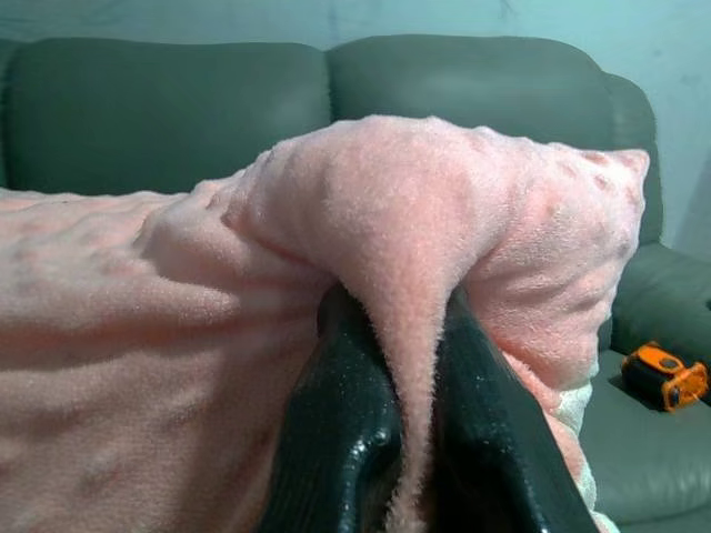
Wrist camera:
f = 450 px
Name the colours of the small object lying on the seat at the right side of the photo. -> The small object is orange and black.
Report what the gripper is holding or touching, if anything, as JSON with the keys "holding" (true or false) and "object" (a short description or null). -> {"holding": true, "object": "fuzzy pink cloth"}
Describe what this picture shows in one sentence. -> A gripper with dark fingers pinches a fuzzy pink cloth in front of a dark green-grey sofa, with a small orange and black object on the seat to the right.
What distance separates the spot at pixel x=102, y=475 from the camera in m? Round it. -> Along the camera's viewing axis, the spot at pixel x=102, y=475 is 0.09 meters out.
